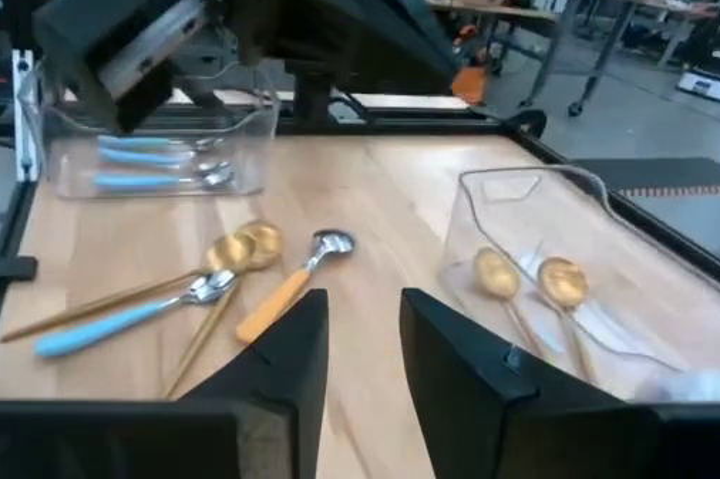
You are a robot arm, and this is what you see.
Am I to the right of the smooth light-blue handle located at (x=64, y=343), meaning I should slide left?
Yes.
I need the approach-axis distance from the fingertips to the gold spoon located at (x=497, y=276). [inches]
~12.1 inches.
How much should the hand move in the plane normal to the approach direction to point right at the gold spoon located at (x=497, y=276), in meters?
Right by 0.163 meters, down by 0.149 meters.
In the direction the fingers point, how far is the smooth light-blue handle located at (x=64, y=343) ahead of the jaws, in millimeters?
~178 millimeters.
